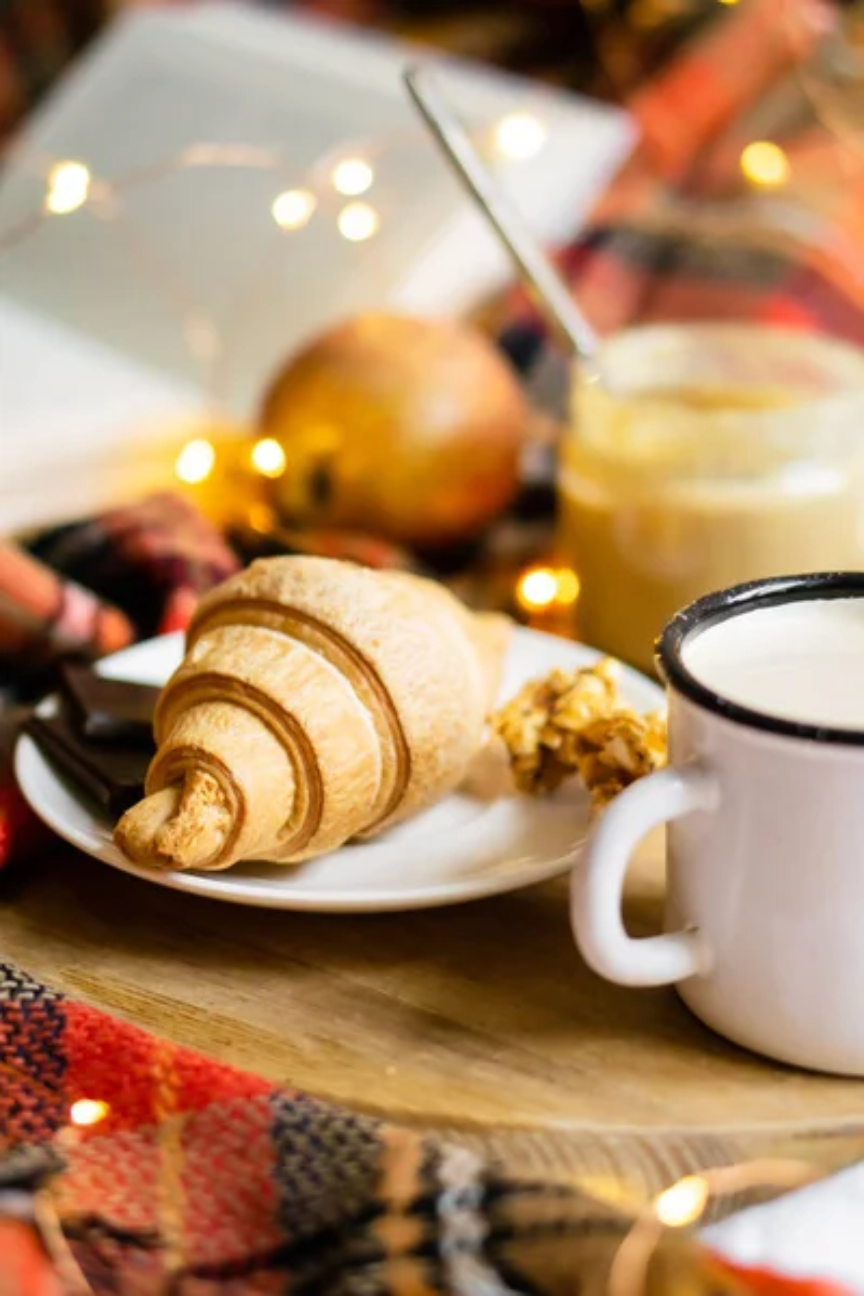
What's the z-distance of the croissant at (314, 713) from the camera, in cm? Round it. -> 65 centimeters.
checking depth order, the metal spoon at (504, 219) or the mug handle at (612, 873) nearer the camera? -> The mug handle is closer to the camera.
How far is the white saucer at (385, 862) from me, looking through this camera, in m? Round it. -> Somewhere near 0.68 meters.
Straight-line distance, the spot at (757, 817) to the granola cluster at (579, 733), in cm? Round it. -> Somewhere around 11 centimeters.
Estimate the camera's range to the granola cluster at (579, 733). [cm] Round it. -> Roughly 70 centimeters from the viewpoint.
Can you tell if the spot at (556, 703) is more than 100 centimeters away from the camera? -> no
